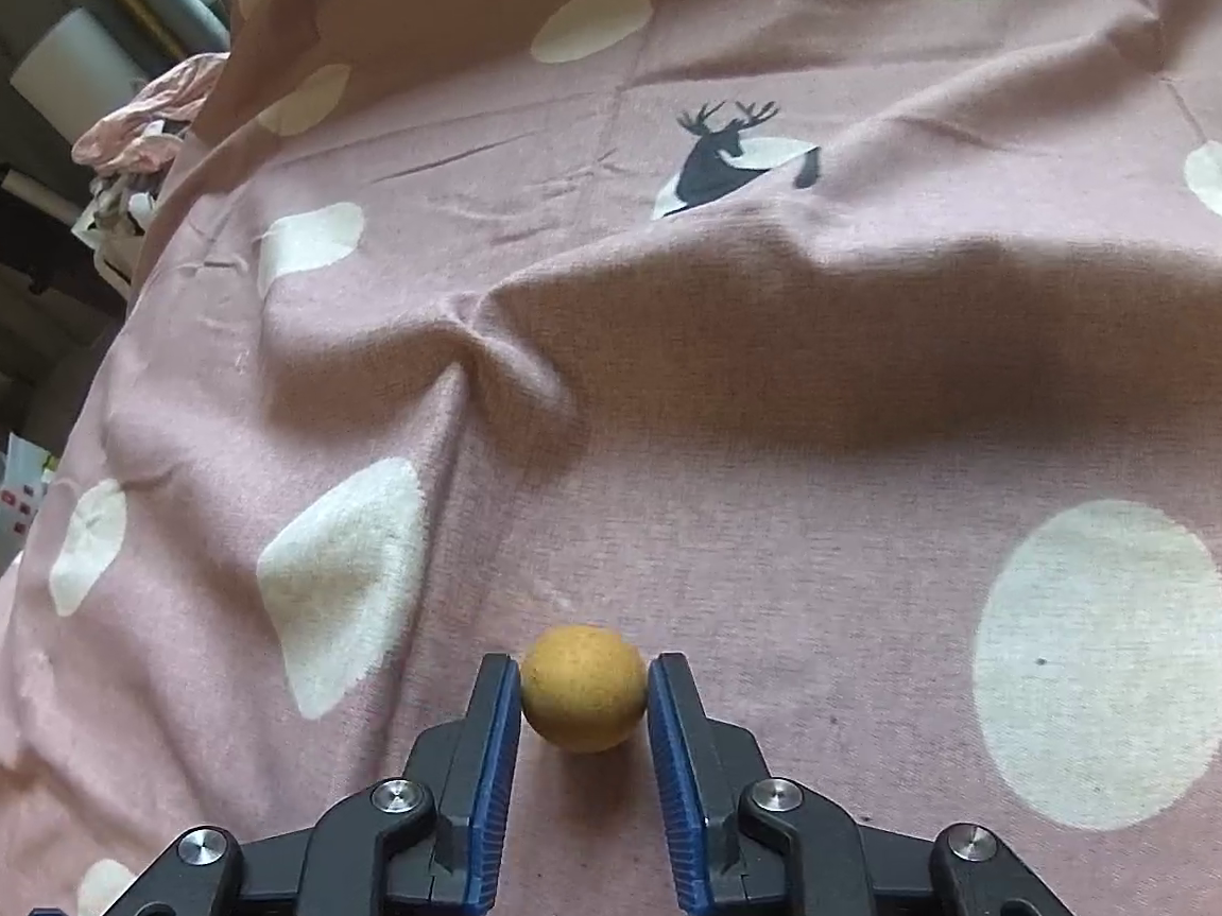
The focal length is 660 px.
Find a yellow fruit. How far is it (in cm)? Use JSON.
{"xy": [584, 675], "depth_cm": 12.1}
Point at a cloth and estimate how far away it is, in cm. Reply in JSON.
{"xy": [855, 244], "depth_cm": 12.9}
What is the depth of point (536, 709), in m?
0.123
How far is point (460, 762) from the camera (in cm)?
8.7
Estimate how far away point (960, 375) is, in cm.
12.8
